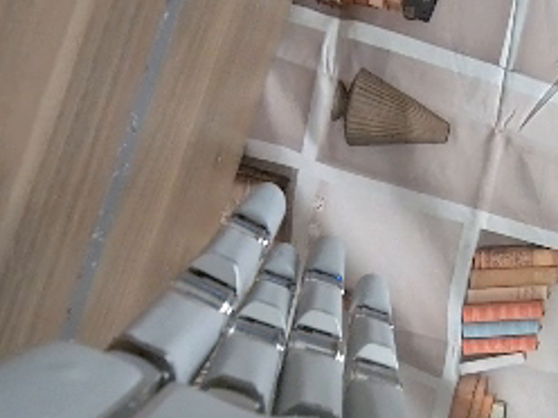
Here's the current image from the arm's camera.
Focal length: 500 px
* **depth reading for pixel (507, 210):** 55 cm
* **pixel (383, 266) vs pixel (163, 228) depth delta:** 15 cm
* **distance pixel (383, 266) to pixel (390, 239):** 3 cm
